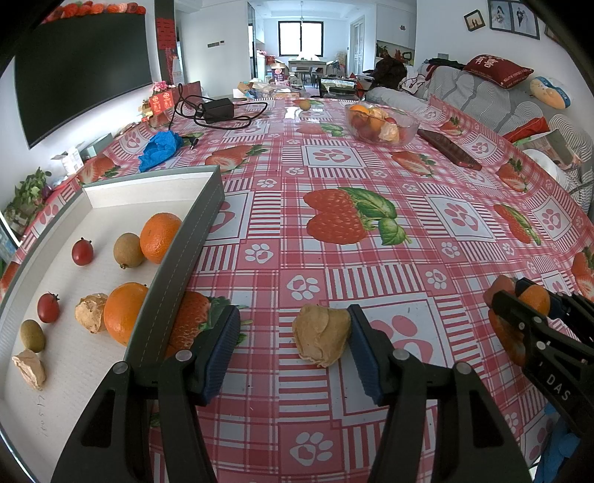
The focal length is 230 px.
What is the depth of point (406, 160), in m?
0.274
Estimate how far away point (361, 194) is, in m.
0.207
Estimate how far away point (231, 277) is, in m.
0.145
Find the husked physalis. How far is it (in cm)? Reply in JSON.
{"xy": [321, 334], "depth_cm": 10.0}
